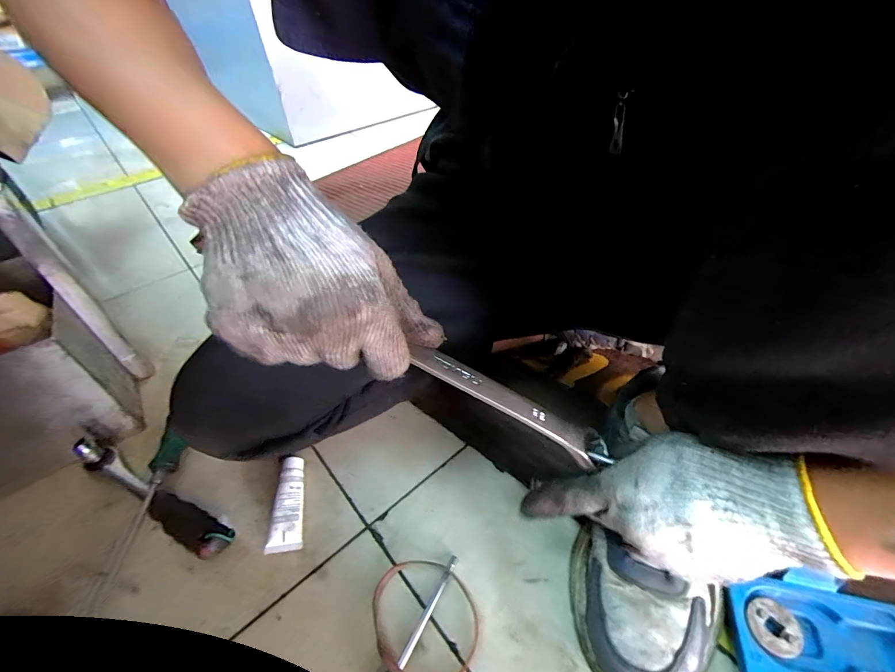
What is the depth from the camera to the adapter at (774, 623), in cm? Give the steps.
Edges: (748, 601), (801, 654)
Physical size parallel to the image plane ≈ 5.5 cm
Apparent size = √((801 − 748)² + (654 − 601)²) = 75 px
Focal length ≈ 390 px
Depth = focal length × physical size / apparent size = 390 × 5.5 / 75 = 28.6 cm
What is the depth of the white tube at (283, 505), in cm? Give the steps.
Edges: (286, 457), (283, 553)
Physical size parallel to the image plane ≈ 9.4 cm
Apparent size = √((286 − 283)² + (553 − 457)²) = 96 px
Depth = focal length × physical size / apparent size = 390 × 9.4 / 96 = 38.2 cm
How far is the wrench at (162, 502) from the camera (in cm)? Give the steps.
Edges: (76, 441), (223, 549)
Physical size parallel to the image plane ≈ 17.3 cm
Apparent size = √((223 − 76)² + (549 − 441)²) = 182 px
Depth = focal length × physical size / apparent size = 390 × 17.3 / 182 = 37.1 cm
